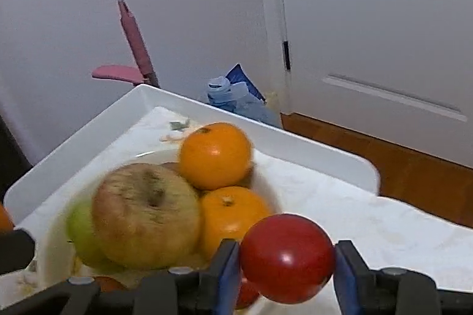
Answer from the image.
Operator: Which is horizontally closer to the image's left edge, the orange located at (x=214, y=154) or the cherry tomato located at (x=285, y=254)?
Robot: The orange.
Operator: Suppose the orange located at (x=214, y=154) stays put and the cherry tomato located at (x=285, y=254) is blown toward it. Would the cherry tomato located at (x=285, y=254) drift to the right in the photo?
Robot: No.
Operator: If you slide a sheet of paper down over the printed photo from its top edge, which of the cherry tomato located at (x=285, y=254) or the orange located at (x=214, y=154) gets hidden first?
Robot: The orange.
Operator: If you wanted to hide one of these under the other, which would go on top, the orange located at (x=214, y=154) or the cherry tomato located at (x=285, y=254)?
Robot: The orange.
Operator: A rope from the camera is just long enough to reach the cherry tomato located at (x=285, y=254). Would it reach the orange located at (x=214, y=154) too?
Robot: No.
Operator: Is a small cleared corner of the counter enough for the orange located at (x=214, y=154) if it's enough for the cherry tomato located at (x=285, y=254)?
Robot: No.
